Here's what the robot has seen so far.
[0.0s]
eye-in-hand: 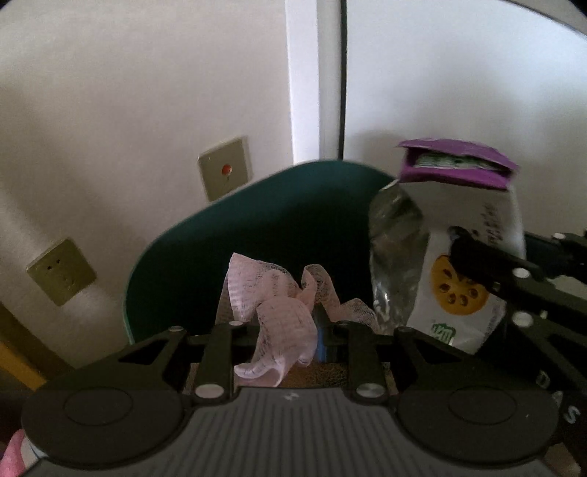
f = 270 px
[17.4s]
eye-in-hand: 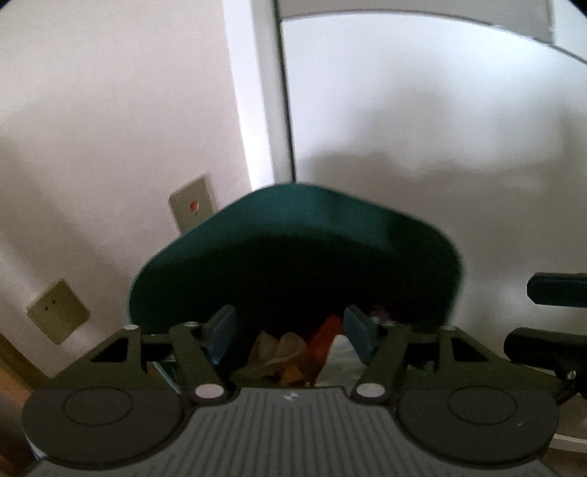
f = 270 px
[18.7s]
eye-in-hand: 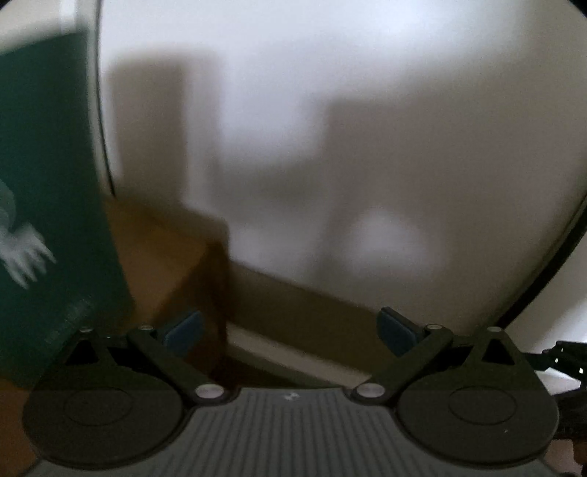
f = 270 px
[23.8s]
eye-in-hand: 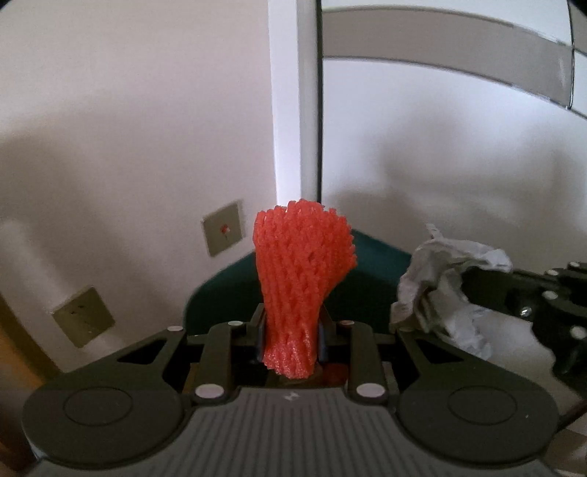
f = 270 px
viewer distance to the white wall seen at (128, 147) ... 25.3 centimetres
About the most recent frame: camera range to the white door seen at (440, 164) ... 33.4 centimetres
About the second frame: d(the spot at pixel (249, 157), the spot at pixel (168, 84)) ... 18.4 centimetres
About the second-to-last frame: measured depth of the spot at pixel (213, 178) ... 33.5 centimetres
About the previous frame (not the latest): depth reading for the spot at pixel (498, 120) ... 18.7 centimetres
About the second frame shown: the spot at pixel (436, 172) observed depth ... 32.1 centimetres
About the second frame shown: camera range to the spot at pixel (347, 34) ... 27.1 centimetres
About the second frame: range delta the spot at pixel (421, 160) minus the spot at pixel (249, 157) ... -9.5 centimetres
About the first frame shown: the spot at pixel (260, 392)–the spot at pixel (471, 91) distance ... 35.9 centimetres
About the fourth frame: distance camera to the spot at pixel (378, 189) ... 42.2 centimetres
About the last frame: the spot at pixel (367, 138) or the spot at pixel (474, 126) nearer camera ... the spot at pixel (474, 126)
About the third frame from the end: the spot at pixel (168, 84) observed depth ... 26.5 centimetres
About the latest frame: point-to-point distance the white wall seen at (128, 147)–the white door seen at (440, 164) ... 40.4 centimetres
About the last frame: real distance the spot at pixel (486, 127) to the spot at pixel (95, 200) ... 48.6 centimetres
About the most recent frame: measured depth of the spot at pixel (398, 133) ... 35.3 centimetres
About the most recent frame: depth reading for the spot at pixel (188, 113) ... 29.6 centimetres
